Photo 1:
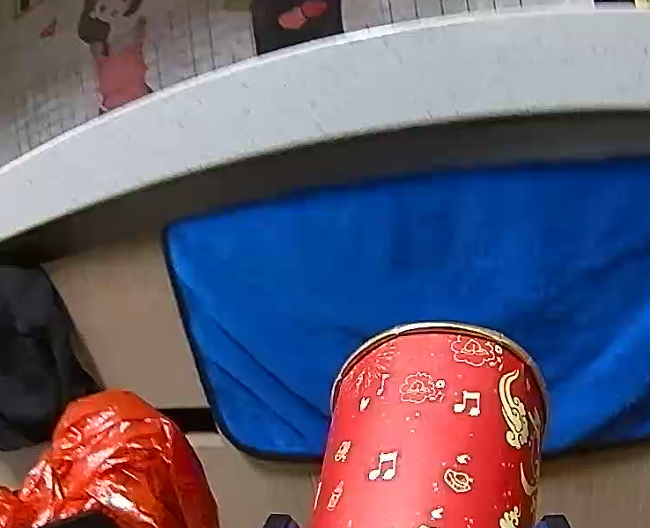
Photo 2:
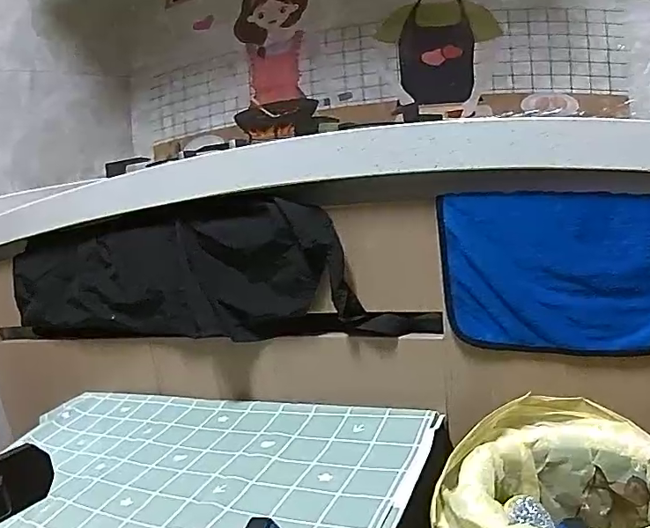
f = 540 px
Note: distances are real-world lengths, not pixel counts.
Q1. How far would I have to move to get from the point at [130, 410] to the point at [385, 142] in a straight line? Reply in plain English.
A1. About 52.5 centimeters.

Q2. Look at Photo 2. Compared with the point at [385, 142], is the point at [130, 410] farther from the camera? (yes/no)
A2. Yes.

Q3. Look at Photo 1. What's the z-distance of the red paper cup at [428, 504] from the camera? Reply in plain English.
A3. I'd say 10.0 centimeters.

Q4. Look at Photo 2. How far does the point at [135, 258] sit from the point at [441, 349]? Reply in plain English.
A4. Around 44.3 centimeters.

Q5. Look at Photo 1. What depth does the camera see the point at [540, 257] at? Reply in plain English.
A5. 26.6 centimeters or so.

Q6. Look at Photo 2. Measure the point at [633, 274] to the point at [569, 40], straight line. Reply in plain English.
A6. I get 70.9 centimeters.

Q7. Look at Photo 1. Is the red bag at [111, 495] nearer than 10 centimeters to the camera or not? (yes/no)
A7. No.

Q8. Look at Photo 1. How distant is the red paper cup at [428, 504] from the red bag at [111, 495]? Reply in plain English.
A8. Roughly 11.4 centimeters.

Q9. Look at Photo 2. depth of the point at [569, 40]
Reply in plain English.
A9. It's roughly 98.4 centimeters from the lens.

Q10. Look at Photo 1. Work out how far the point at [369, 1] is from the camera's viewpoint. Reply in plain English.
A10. I'd estimate 82.1 centimeters.

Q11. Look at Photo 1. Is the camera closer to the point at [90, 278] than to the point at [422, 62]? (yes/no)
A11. No.

